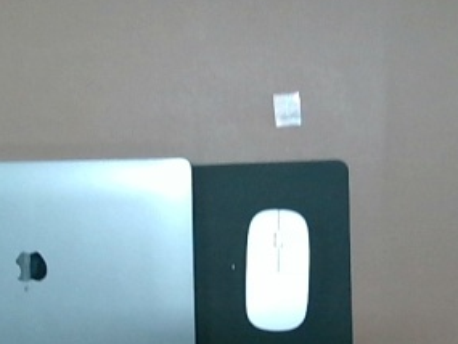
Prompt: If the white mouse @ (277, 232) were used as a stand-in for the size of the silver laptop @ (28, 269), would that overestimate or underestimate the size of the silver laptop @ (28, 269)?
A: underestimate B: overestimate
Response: A

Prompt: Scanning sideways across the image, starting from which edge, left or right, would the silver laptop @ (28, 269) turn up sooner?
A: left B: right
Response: A

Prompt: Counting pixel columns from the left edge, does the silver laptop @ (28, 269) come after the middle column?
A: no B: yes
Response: A

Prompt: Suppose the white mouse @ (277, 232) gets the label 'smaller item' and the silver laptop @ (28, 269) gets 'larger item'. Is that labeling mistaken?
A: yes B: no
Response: B

